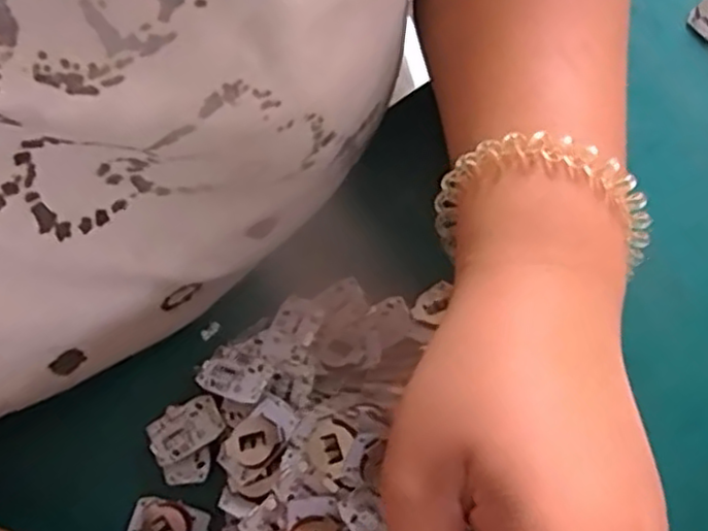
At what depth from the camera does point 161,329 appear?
0.297m

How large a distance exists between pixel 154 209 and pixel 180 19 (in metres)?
0.073

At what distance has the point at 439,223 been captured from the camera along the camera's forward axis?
24.3 cm

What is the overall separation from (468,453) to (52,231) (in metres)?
0.142

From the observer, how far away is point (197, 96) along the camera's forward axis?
0.686ft

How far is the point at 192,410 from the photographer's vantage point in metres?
0.295

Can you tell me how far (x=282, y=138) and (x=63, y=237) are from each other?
72mm

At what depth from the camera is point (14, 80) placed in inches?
7.42

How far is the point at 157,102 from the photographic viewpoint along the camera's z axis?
206 millimetres

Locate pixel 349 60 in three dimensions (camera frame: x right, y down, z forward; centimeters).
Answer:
(0.1, -6.4, 22.8)

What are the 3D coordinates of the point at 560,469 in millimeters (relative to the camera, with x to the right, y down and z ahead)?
(51, 50, 171)

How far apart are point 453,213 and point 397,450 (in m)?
0.084

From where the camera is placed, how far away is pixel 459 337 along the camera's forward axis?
0.641ft

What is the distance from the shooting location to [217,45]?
20.3 cm

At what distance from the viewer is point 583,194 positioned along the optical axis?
8.37 inches

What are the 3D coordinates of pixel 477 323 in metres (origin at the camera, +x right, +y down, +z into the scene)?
(0.035, 0.016, 0.195)

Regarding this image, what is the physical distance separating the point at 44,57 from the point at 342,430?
0.142 meters

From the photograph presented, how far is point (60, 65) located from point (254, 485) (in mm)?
157
